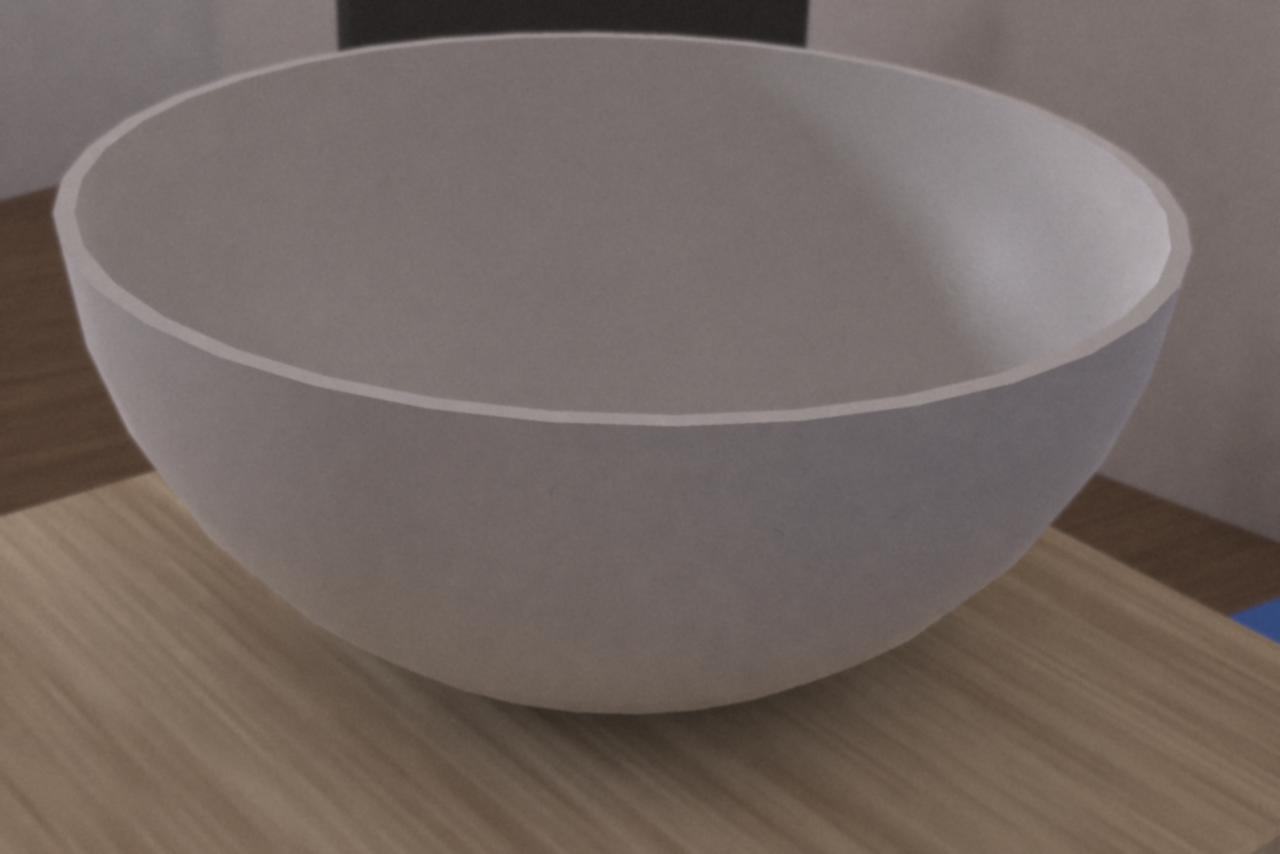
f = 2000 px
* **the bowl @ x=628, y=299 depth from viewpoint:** 15.4 in
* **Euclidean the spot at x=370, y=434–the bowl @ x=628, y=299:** 6.1 in
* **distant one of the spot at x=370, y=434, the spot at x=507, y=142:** the spot at x=507, y=142
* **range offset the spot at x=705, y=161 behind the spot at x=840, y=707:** 3.1 in
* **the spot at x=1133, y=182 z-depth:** 12.7 in
